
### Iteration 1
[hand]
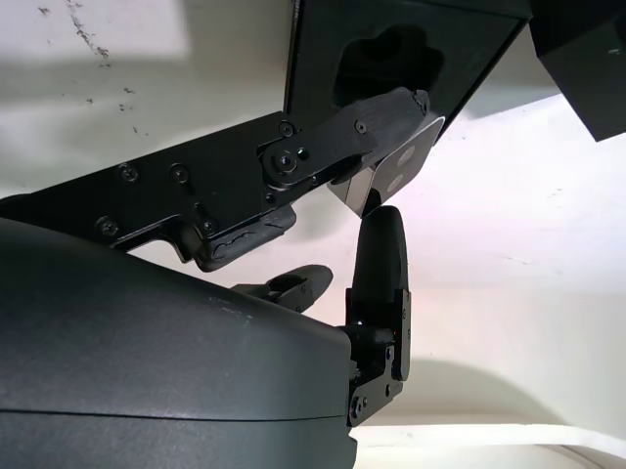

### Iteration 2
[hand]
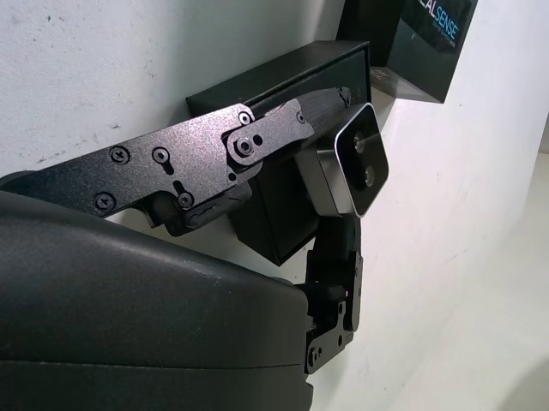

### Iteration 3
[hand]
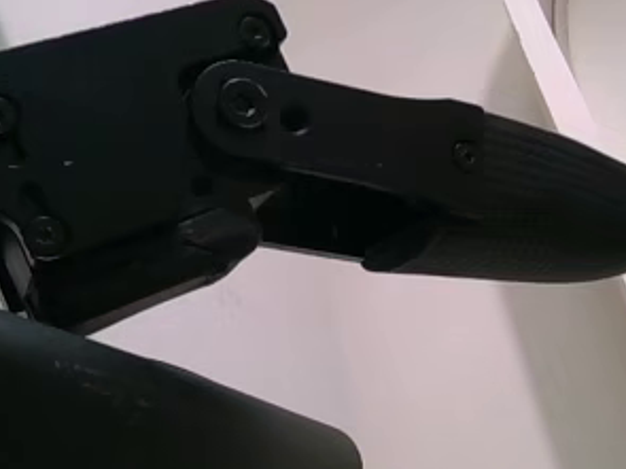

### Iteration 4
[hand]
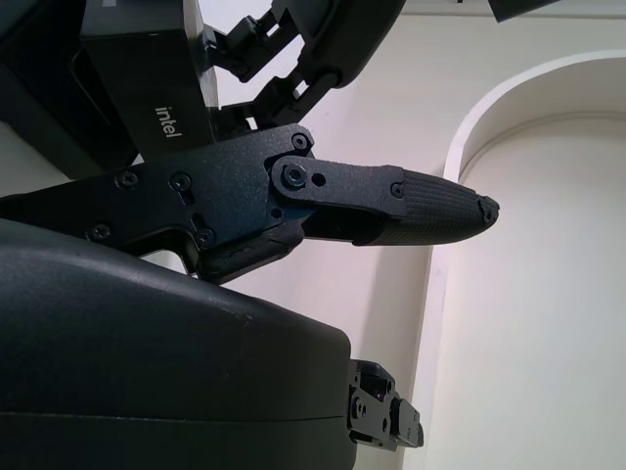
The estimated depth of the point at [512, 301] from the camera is 0.879 meters.
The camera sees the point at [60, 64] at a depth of 0.177 meters.
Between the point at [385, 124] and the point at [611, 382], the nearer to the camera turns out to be the point at [611, 382].
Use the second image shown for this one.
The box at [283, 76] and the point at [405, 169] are 0.212 meters apart.
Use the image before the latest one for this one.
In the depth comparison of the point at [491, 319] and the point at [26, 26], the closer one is the point at [26, 26].
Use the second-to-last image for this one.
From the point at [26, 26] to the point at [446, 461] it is 0.643 meters.
